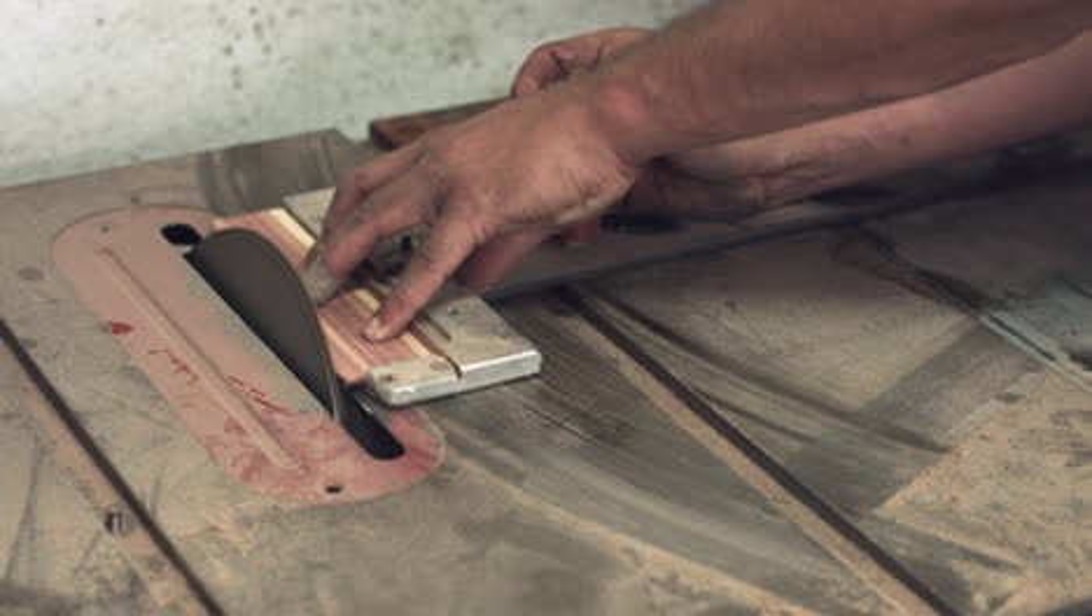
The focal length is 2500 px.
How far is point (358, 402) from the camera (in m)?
1.306
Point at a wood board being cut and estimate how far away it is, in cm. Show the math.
Location: (341, 306)
Endpoints: (255, 213), (390, 362)
Apparent size = √((390 − 255)² + (362 − 213)²) = 201 px
Physical size ≈ 11.0 cm
Depth = focal length × physical size / apparent size = 2500 × 11.0 / 201 = 136.8 cm
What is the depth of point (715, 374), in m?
1.341
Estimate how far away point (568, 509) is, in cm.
122.4
